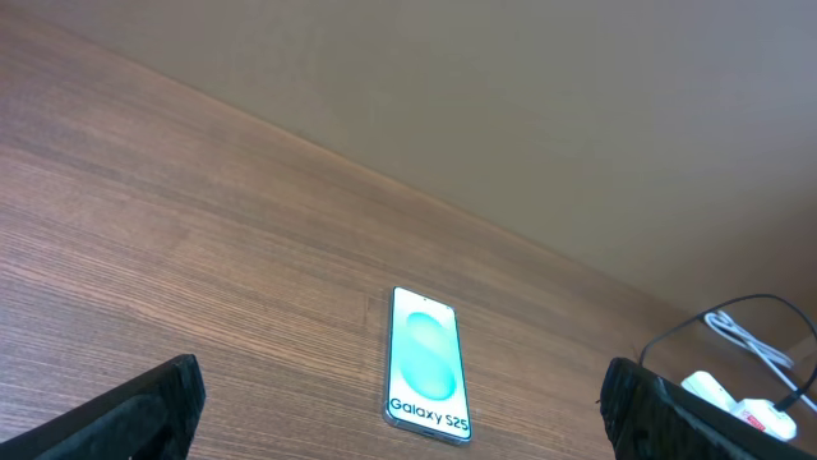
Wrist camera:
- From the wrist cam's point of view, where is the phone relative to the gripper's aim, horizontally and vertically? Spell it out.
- right one centimetre, then down eighteen centimetres
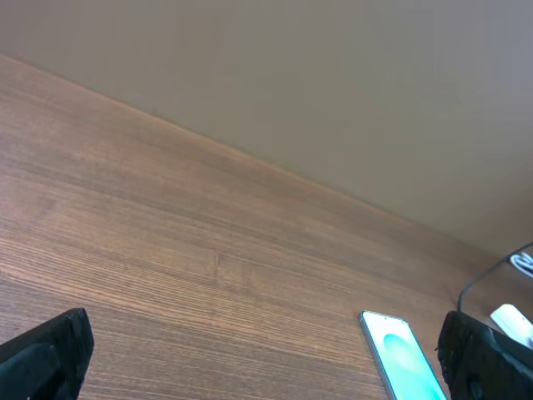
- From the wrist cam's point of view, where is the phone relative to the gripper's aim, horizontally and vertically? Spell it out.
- right fourteen centimetres, then down twenty-four centimetres
